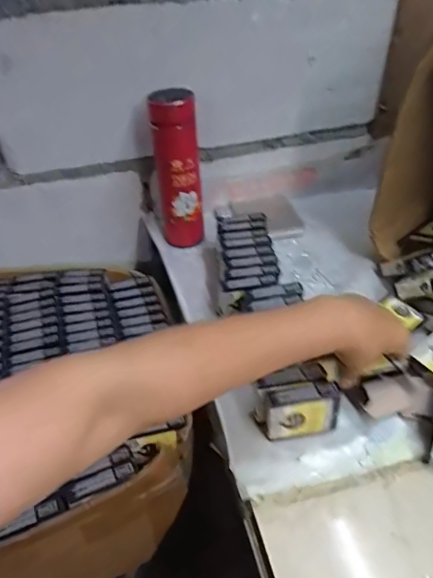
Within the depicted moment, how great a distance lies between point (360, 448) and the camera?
44.9cm

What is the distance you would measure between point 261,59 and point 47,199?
1.290 feet

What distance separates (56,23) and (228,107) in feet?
0.908

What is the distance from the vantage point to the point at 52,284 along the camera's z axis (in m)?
0.693

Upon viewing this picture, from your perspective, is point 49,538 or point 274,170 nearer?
point 49,538

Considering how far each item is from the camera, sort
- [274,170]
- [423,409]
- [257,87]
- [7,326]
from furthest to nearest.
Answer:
[274,170] → [257,87] → [7,326] → [423,409]

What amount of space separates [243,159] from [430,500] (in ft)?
1.875

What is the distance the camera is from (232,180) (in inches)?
30.93

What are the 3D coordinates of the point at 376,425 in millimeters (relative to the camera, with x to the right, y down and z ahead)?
(164, 140, 463)

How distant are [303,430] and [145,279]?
0.349 m

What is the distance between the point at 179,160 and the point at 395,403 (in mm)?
418

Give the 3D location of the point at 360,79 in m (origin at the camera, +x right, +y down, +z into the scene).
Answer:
(0.238, -0.345, 0.740)

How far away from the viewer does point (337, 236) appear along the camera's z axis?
2.430ft

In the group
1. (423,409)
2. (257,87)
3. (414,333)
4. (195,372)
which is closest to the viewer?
(195,372)

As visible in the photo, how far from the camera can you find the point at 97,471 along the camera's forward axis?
0.464 meters

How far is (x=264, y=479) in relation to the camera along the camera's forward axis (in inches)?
16.92

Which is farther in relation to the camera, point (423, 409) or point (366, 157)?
point (366, 157)

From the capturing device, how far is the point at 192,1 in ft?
1.981

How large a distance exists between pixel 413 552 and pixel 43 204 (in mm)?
648

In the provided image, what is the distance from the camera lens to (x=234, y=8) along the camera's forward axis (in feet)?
2.070

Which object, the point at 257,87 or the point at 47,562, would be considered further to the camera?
the point at 257,87

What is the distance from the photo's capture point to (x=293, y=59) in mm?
696

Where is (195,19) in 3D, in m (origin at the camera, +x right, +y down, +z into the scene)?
(-0.030, -0.373, 0.622)
